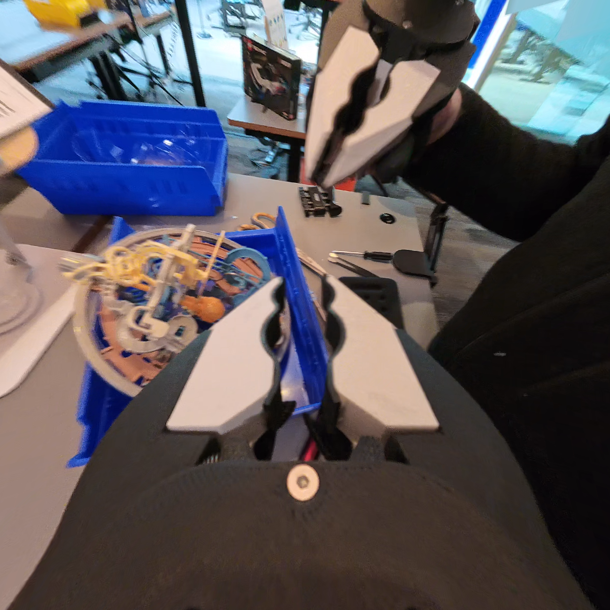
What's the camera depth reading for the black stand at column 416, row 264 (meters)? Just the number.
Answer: 0.47
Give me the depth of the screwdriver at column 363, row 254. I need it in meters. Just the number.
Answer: 0.47
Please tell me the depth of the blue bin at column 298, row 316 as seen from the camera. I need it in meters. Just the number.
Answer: 0.32
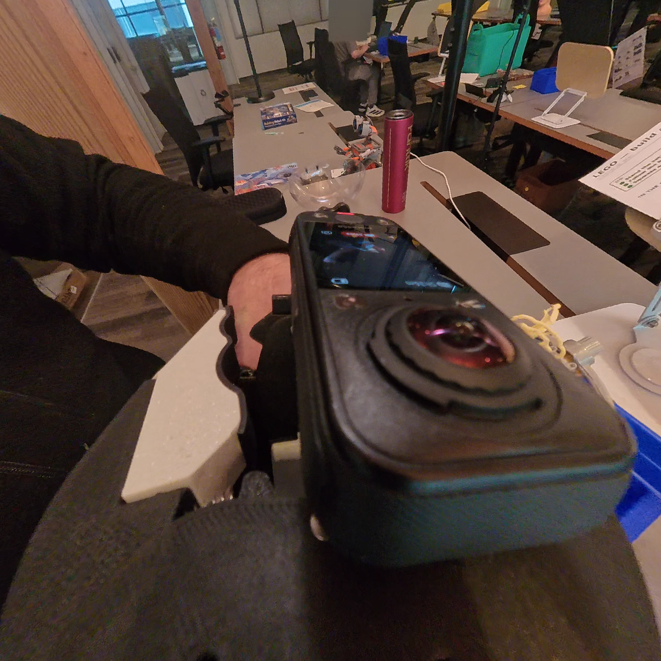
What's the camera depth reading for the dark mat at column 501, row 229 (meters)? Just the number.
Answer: 0.62
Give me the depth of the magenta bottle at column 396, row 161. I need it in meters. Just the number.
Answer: 0.62
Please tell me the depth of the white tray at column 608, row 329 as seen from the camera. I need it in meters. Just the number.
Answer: 0.43
